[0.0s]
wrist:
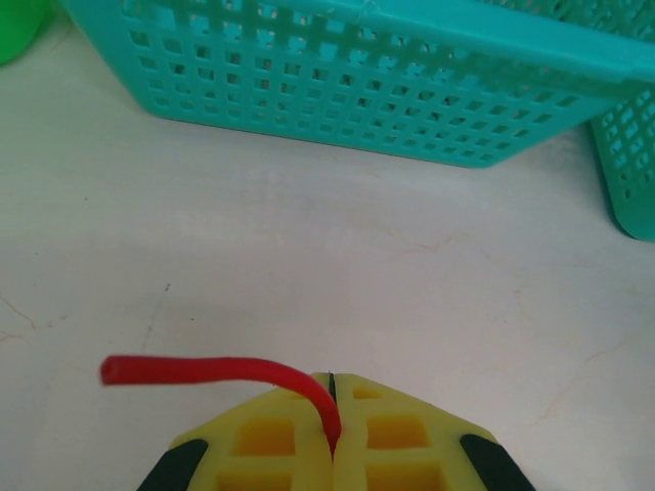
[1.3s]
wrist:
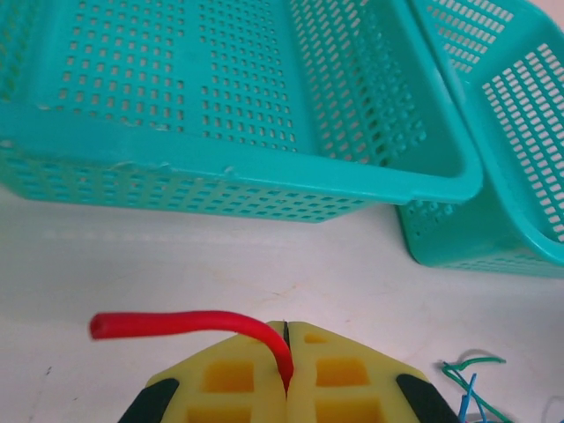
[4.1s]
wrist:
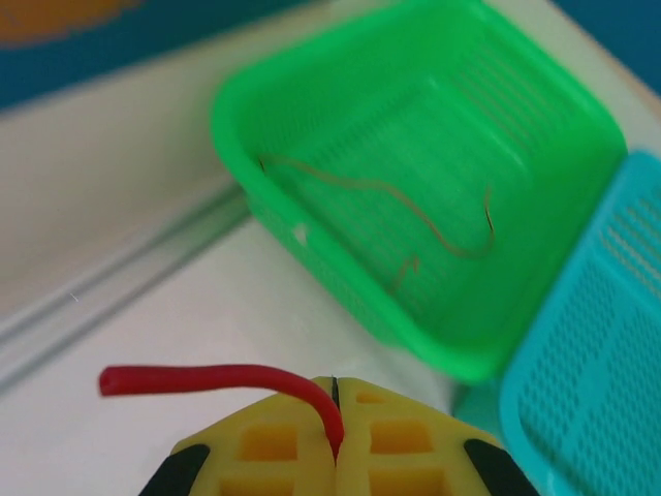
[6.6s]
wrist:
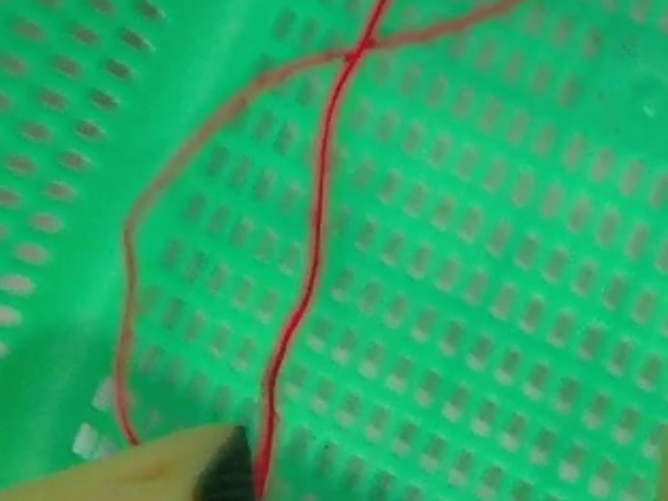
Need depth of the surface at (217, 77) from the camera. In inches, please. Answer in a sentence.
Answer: I'd estimate 7.4 inches.
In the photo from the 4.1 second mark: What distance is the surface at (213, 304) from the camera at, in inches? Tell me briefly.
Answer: Estimated at 11.7 inches.
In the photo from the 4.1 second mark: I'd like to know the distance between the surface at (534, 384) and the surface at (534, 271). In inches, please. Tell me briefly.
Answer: Close to 4.9 inches.
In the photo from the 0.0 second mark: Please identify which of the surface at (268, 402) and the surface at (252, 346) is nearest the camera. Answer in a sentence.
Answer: That's the surface at (268, 402).
